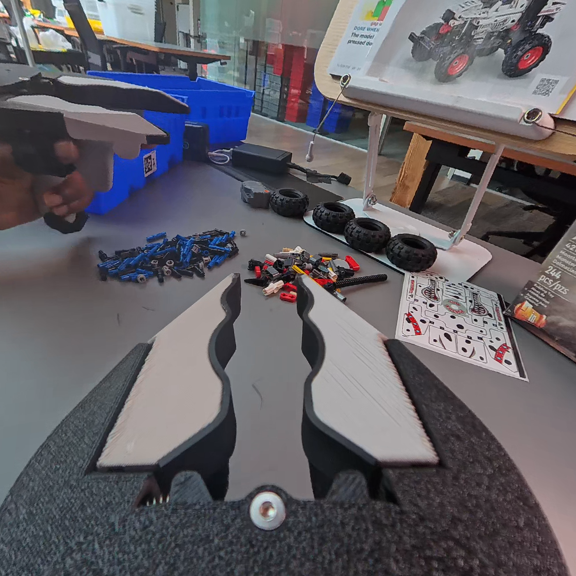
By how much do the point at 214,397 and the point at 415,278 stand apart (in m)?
0.328

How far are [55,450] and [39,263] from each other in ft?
1.004

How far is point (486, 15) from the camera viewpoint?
308 mm

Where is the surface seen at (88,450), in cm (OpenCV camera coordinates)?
(-4.1, 3.4, 6.0)

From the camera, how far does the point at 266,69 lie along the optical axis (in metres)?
5.030

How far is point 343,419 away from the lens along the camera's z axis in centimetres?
7.0

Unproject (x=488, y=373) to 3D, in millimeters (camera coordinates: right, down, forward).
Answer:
(162, 71, 260)

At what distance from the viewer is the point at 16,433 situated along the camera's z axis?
0.164 meters

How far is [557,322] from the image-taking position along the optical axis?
28.8 centimetres

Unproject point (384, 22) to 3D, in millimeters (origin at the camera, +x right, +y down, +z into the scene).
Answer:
(100, -276, 357)

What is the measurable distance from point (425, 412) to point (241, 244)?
326 mm

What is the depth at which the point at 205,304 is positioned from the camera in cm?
11.0

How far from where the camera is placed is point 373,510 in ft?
0.164

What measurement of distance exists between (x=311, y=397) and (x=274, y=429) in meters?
0.132

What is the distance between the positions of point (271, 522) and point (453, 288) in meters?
0.358

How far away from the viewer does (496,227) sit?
2580 millimetres

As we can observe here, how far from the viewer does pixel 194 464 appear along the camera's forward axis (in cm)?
6.3

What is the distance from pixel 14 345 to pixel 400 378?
0.259 metres
